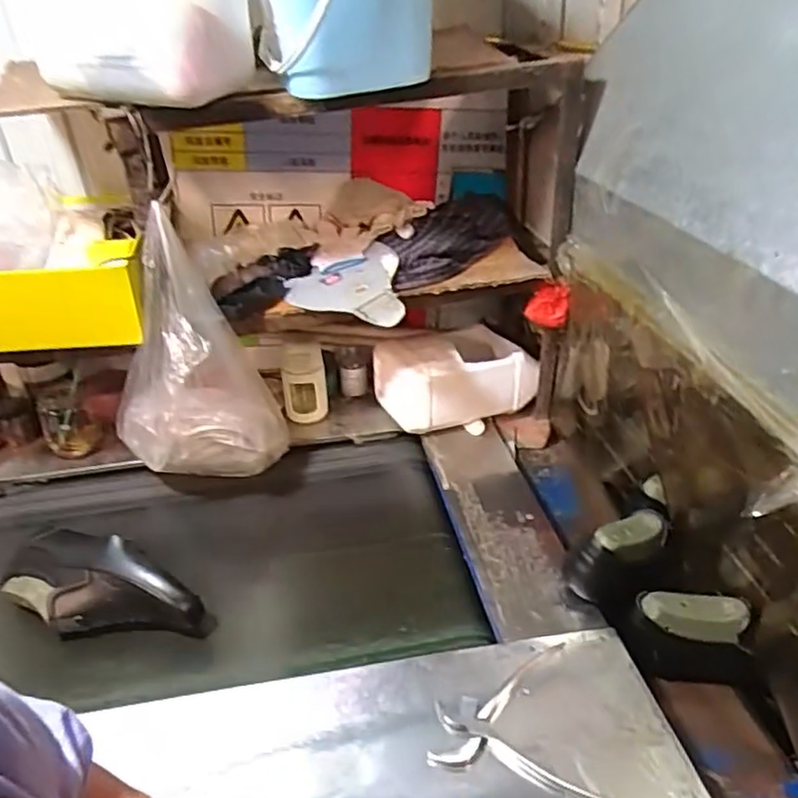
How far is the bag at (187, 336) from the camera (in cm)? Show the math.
Opposite edges: (149, 208), (287, 450)
Real size ≈ 38.9 cm
Size in the image = √((287 - 149)² + (450 - 208)²) = 279 px
Focal length ≈ 670 px
Depth = focal length · real size / size in the image = 670 · 38.9 / 279 = 93.4 cm
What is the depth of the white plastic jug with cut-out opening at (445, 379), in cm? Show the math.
Opposite edges: (374, 394), (539, 364)
Real size ≈ 30.3 cm
Size in the image = √((539 - 374)² + (394 - 364)²) = 168 px
Depth = focal length · real size / size in the image = 670 · 30.3 / 168 = 120.8 cm
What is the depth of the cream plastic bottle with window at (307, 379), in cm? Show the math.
Opposite edges: (299, 343), (308, 424)
Real size ≈ 14.2 cm
Size in the image = √((308 - 299)² + (424 - 343)²) = 81 px
Depth = focal length · real size / size in the image = 670 · 14.2 / 81 = 117.5 cm
